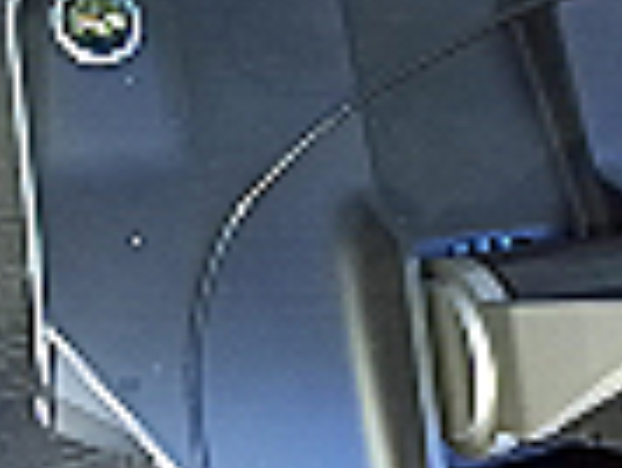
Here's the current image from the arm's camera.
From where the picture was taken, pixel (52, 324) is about 37.7 centimetres away.
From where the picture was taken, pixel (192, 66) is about 43.3 centimetres away.
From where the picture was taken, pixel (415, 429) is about 39.3 centimetres away.
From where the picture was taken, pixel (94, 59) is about 41.2 centimetres away.
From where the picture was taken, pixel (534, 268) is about 37.5 centimetres away.
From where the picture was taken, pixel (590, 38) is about 53.1 centimetres away.
